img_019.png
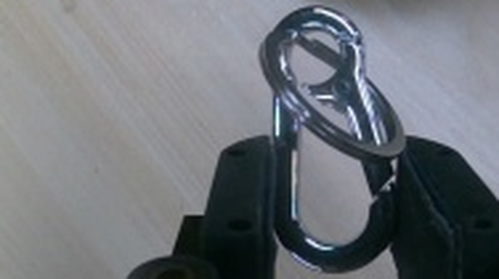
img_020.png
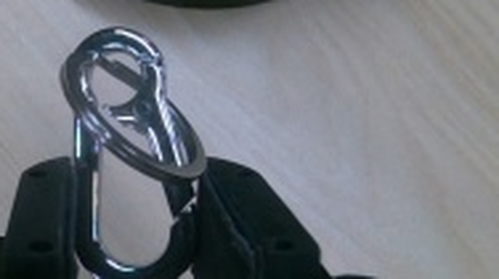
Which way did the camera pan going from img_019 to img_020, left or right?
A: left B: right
B: right
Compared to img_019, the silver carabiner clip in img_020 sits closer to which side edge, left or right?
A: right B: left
B: left
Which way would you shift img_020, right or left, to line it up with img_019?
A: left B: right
B: right
